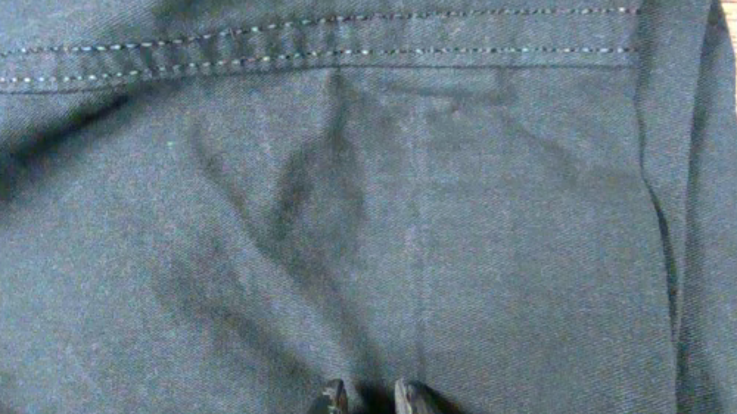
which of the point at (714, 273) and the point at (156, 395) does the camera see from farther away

the point at (156, 395)

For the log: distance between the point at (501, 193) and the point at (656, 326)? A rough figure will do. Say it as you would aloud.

forty-one millimetres

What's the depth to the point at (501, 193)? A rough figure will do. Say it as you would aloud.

one hundred eight millimetres

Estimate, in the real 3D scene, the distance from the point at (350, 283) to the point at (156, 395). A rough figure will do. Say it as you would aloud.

fifty-eight millimetres

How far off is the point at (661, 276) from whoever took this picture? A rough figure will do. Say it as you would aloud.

ninety-five millimetres

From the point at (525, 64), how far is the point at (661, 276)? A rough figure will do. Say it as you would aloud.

fifty-six millimetres

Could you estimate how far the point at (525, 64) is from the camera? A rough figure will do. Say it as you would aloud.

one hundred twelve millimetres

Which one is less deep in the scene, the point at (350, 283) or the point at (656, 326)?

the point at (656, 326)

